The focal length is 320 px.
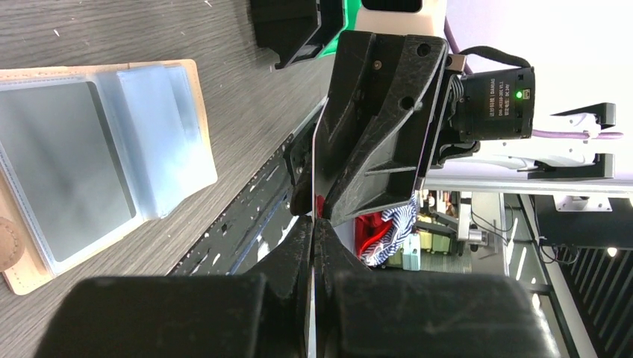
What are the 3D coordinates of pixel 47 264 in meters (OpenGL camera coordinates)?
(-0.134, -0.042, -0.159)

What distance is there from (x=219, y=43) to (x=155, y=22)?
7.7 cm

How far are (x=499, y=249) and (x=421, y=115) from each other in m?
0.87

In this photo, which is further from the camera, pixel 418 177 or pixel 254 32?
pixel 254 32

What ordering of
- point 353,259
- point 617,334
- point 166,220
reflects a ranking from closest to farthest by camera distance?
point 353,259, point 166,220, point 617,334

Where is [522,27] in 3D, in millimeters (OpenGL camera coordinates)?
(395, 296, -612)

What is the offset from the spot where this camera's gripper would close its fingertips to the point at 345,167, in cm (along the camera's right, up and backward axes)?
(1.7, 2.5, -1.6)

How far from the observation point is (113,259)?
0.20 metres

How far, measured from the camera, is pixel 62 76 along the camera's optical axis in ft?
0.55

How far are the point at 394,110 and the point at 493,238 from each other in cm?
90.2

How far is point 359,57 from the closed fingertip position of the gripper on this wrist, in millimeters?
105

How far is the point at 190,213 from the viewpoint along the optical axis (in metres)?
0.27

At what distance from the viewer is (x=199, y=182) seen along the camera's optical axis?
0.26 m

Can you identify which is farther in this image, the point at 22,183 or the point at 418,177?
the point at 418,177

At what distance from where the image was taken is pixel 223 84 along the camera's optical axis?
1.007 ft

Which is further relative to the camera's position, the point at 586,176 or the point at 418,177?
the point at 586,176

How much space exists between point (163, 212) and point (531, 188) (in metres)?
0.83

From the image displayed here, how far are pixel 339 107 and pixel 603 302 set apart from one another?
498.4cm

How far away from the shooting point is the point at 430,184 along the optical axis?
2.710ft

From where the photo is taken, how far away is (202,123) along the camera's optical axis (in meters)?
0.26

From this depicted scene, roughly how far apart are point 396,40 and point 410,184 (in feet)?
0.29

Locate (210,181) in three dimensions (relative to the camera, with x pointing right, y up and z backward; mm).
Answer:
(-93, 0, -285)

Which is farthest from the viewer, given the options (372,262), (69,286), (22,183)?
(372,262)

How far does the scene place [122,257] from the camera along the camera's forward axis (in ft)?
0.69

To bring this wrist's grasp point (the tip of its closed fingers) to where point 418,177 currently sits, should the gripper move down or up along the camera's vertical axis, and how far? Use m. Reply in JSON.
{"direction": "up", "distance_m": 0.020}

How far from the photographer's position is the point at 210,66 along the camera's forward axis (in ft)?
0.94

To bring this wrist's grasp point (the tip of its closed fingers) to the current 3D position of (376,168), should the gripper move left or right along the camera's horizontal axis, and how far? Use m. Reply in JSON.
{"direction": "right", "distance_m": 0.036}
